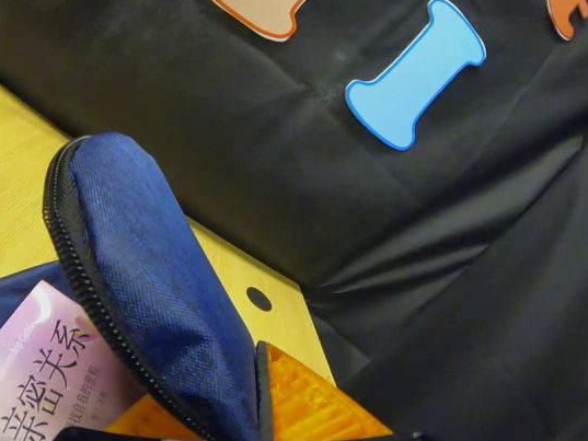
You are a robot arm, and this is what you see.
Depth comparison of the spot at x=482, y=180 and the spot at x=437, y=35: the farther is the spot at x=482, y=180.
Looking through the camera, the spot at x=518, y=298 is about 26 inches away.
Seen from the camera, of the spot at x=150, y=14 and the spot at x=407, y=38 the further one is the spot at x=407, y=38.
